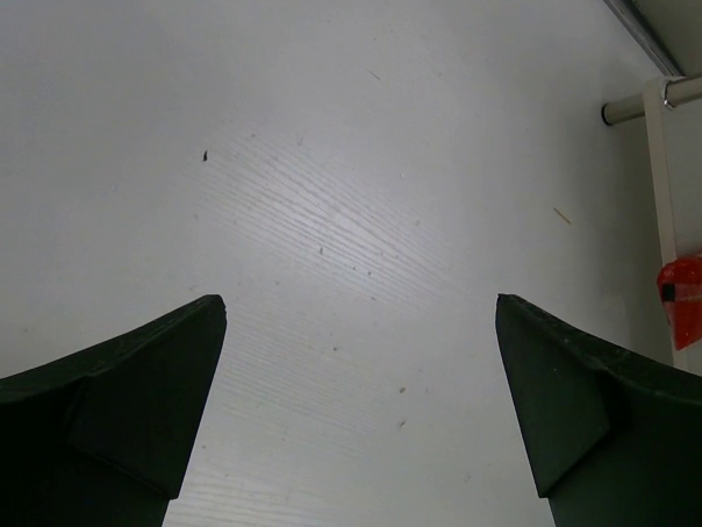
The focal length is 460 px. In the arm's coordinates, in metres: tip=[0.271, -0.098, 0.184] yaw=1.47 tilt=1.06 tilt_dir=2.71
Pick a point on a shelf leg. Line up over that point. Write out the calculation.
Shelf leg: pixel (663, 166)
Where the gripper would land: (233, 297)
Offset right in the picture ≈ 0.404 m
Offset up in the picture ≈ 0.125 m
Picture right, in the arm's axes = (cos(yaw), sin(yaw)) = (cos(1.47), sin(1.47)) = (0.101, 0.995)
Picture up, in the arm's axes = (-sin(yaw), cos(yaw)) = (-0.995, 0.101)
Move = offset right × picture right + offset up × picture up = 0.404 × (0.101, 0.995) + 0.125 × (-0.995, 0.101) = (-0.084, 0.415) m
Goal = tip + move = (0.271, -0.098) + (-0.084, 0.415) = (0.187, 0.317) m
Length of the move = √((-0.084)² + 0.415²) = 0.423 m
Already lined up (within 0.02 m)? 0.423 ≥ 0.02, so no
